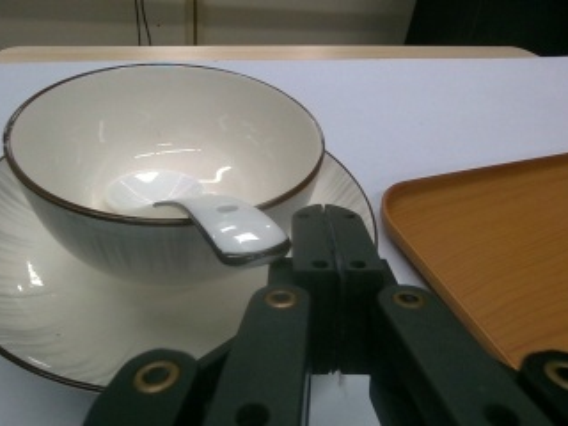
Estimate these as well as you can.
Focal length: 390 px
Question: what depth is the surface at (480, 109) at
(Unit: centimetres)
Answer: 39.3 cm

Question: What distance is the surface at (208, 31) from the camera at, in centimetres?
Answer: 140.7 cm

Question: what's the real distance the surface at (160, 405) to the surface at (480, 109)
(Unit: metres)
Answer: 0.427 m

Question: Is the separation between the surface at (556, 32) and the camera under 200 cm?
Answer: yes

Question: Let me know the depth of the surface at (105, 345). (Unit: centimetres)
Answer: 14.1 cm

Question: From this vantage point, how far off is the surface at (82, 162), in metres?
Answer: 0.167 m

